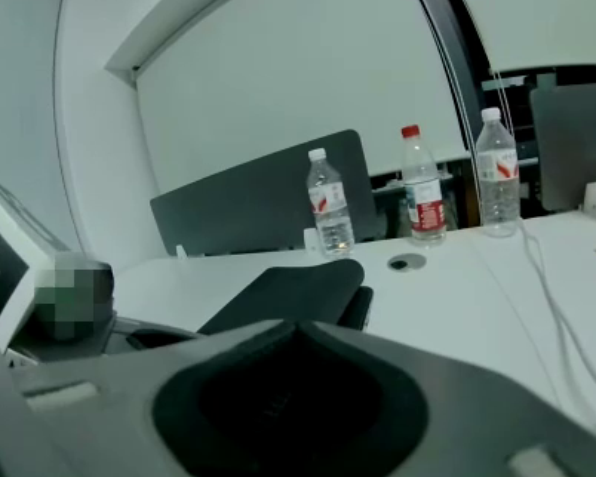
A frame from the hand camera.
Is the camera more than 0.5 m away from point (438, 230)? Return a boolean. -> false
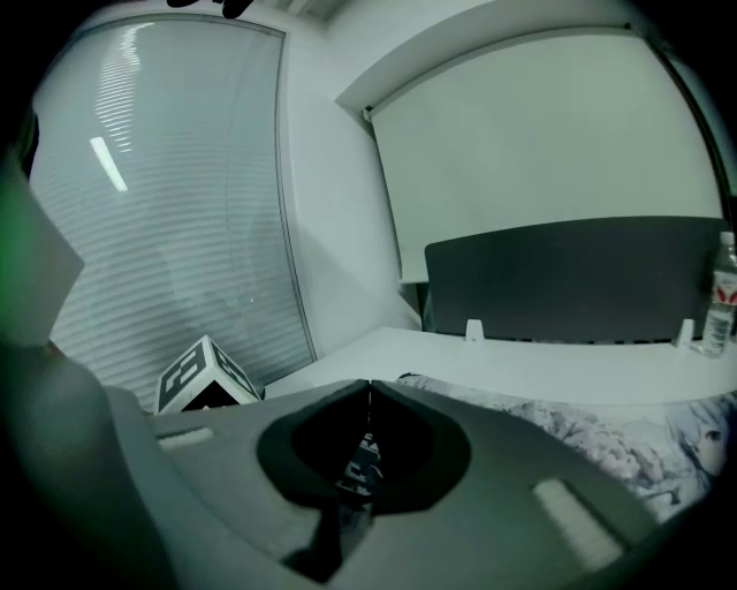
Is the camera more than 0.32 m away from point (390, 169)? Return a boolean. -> true
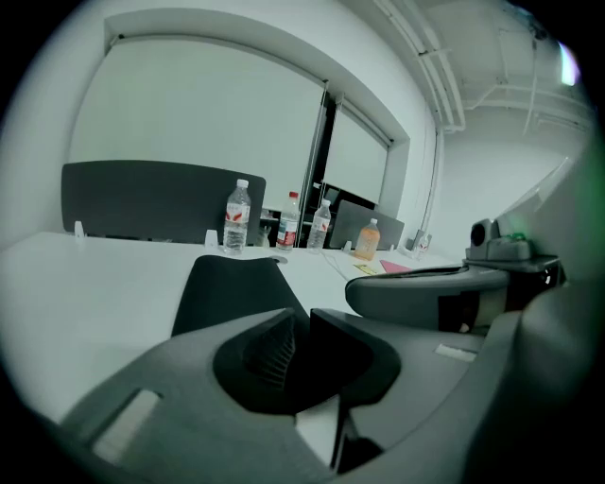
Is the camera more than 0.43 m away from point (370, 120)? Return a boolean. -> true
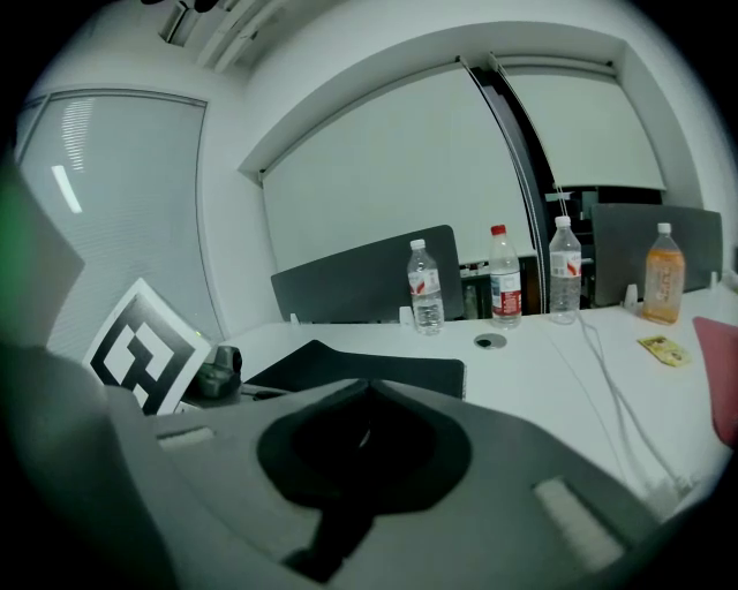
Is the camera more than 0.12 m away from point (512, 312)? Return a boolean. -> true
